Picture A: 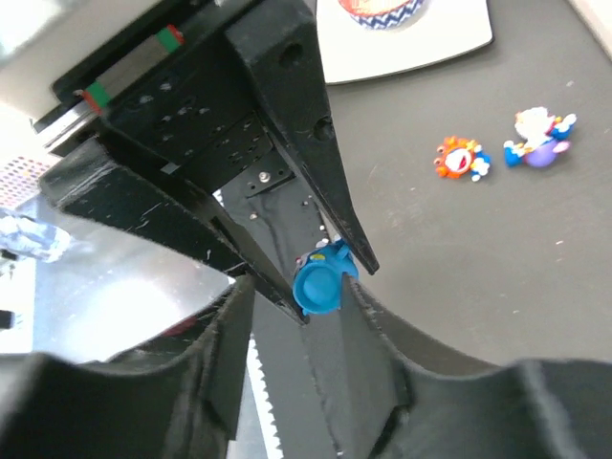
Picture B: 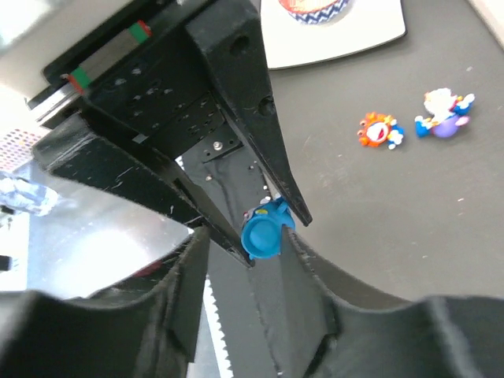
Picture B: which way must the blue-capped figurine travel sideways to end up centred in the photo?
left
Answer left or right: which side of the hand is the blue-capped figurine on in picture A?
right
